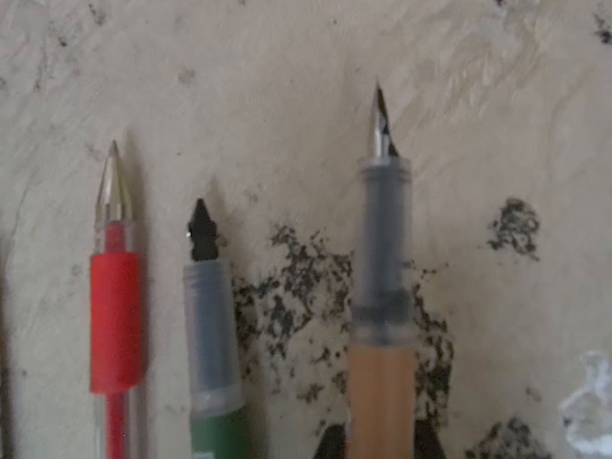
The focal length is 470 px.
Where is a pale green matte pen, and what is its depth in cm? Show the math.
Position in the image: (221, 446)
Opposite edges: (191, 404), (243, 400)
Size in pixels = √((243 − 191)² + (404 − 400)²) = 52 px
True size ≈ 1.1 cm
Depth = focal length × true size ÷ size in pixels = 470 × 1.1 ÷ 52 = 9.9 cm
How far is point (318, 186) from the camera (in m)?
0.114
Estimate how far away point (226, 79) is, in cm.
12.1
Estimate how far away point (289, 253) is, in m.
0.113
